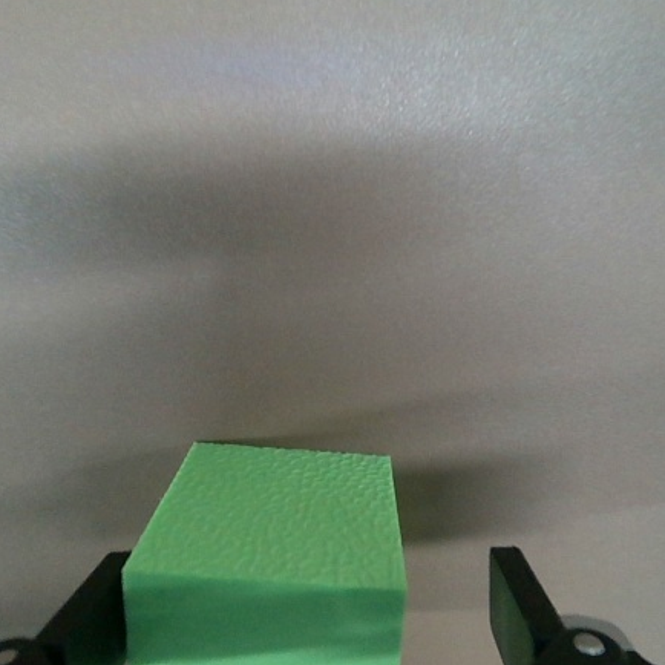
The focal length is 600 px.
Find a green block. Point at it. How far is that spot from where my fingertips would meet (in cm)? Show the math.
Where the fingertips would meet: pixel (317, 556), depth ≈ 16.4 cm
Green block: pixel (265, 583), depth ≈ 12.2 cm
Ahead = object depth − fingertip depth = 12.2 − 16.4 = -4.2 cm
Right of the fingertips ≈ -0.8 cm
Down from the fingertips ≈ -1.0 cm
Straight-line distance = √(ahead² + right² + down²) = √((-4.2)² + (-0.8)² + (-1.0)²) = 4.4 cm
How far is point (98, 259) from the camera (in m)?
0.16
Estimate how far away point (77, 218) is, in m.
0.16
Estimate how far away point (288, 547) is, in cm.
13.3
